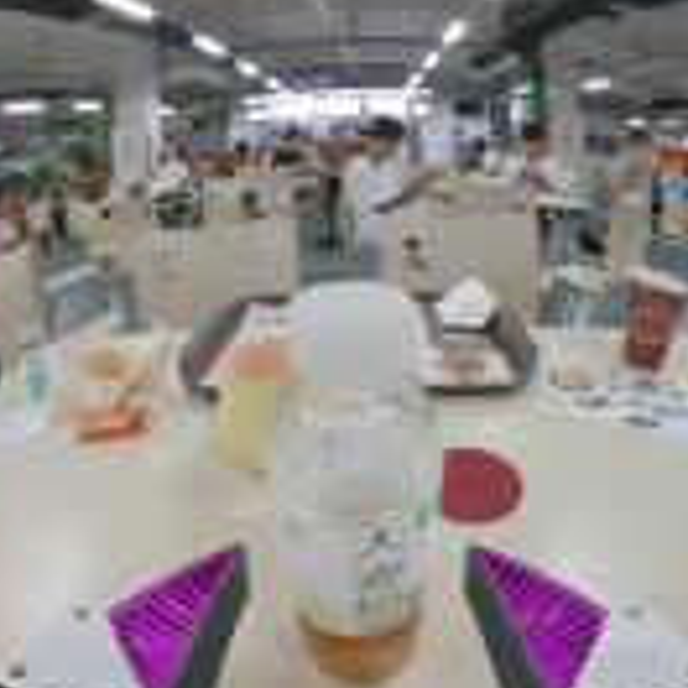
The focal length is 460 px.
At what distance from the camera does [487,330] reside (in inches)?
24.27

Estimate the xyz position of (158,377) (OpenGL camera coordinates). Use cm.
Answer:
(-22.7, -3.8, -52.7)

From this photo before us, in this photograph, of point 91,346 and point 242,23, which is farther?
point 242,23

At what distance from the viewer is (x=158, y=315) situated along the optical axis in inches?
35.45

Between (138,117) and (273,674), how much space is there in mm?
7339

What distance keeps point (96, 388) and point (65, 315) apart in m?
3.902

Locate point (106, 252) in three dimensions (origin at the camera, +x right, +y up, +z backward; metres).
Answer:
(-1.728, 0.697, -2.966)

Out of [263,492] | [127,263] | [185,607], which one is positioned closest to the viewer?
[185,607]

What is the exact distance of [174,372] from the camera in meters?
0.554

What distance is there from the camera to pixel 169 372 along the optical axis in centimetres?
55.3

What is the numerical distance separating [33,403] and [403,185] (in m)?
2.601

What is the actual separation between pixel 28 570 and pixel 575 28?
7.289 metres

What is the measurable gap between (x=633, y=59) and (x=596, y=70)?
0.850m

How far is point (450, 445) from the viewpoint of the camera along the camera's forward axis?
15.69 inches

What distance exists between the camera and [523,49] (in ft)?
18.477

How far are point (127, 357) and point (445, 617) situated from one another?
1.501 ft

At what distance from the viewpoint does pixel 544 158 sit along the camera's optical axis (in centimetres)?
283.4

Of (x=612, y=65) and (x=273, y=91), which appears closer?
(x=612, y=65)

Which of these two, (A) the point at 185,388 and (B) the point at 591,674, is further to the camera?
(A) the point at 185,388

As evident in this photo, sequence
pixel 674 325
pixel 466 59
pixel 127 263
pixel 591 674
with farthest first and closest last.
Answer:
pixel 466 59
pixel 127 263
pixel 674 325
pixel 591 674

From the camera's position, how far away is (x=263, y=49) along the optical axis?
6.222 meters

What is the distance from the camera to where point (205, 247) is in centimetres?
87.9

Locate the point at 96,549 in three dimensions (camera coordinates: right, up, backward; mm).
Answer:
(-194, -154, -288)
